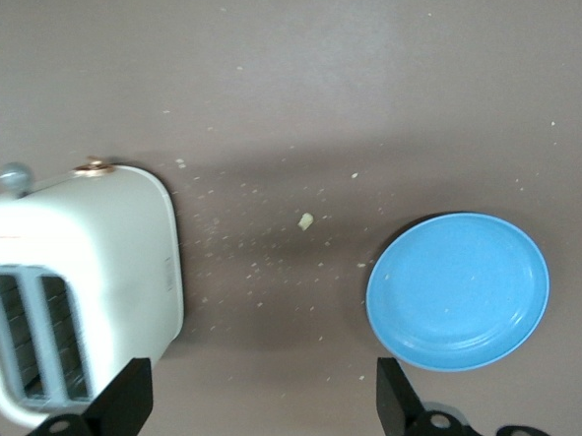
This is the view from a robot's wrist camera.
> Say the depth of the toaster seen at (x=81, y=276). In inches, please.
approx. 11.8 inches
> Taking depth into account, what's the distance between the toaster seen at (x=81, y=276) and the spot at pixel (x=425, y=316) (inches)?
approx. 14.5 inches
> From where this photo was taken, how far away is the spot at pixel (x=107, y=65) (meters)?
approx. 0.403 meters
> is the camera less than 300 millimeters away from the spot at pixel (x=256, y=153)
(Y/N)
N
